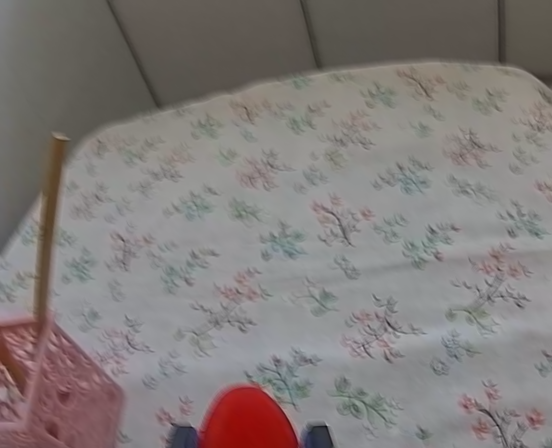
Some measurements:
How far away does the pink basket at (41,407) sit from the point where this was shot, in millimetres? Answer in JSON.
{"estimate_mm": 231}

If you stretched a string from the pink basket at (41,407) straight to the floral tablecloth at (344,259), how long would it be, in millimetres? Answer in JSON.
{"estimate_mm": 246}

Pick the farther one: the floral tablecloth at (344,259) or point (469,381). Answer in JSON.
{"estimate": "floral tablecloth at (344,259)"}

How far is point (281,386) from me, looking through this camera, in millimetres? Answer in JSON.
{"estimate_mm": 303}

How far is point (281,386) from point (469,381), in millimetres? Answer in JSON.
{"estimate_mm": 124}

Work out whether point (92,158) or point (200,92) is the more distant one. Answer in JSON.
{"estimate": "point (200,92)"}

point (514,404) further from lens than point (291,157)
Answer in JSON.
{"estimate": false}

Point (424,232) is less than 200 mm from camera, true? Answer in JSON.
{"estimate": false}

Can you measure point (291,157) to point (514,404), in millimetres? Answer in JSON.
{"estimate_mm": 314}

